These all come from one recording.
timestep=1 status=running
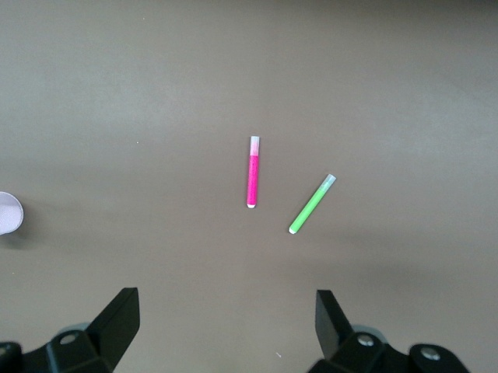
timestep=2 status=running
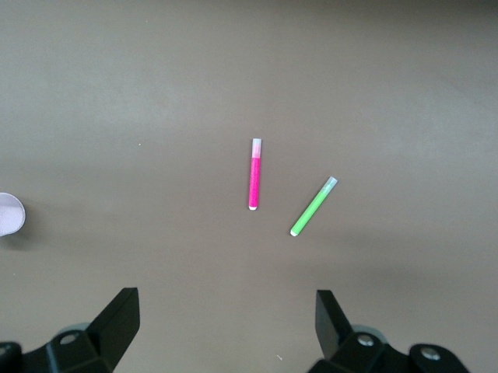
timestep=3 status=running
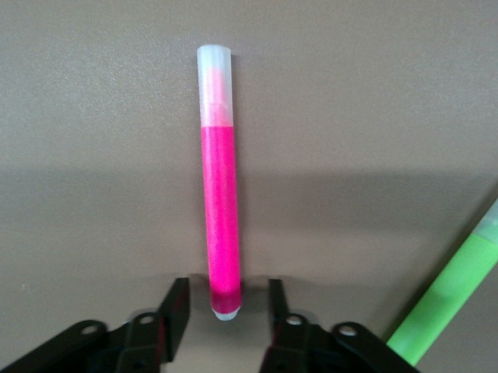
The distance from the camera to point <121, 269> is 163mm.
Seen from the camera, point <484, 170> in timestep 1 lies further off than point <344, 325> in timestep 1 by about 445mm.
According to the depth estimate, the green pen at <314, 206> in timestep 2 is 566mm from the camera.
